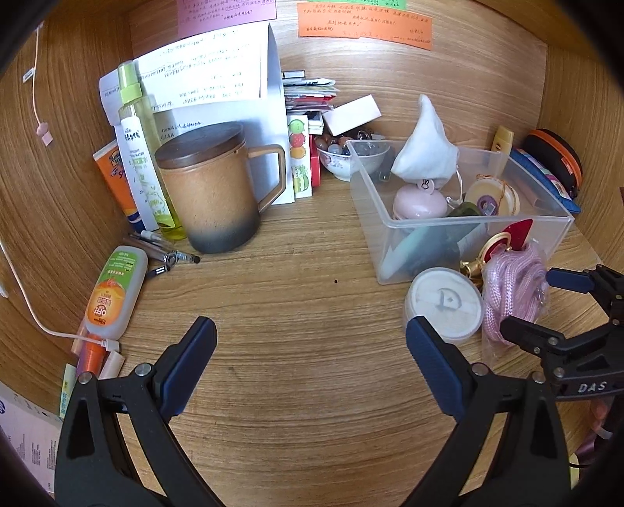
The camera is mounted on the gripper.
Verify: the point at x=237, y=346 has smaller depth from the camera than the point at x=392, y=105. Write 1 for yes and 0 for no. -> 1
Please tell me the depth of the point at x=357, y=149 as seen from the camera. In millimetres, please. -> 270 mm
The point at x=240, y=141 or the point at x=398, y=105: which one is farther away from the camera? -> the point at x=398, y=105
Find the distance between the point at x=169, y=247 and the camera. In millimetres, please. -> 246 mm
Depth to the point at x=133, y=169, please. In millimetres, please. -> 212 mm
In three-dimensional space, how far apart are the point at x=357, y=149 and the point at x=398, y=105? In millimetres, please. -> 151 mm
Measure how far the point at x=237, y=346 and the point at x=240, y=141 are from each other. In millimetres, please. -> 170 mm
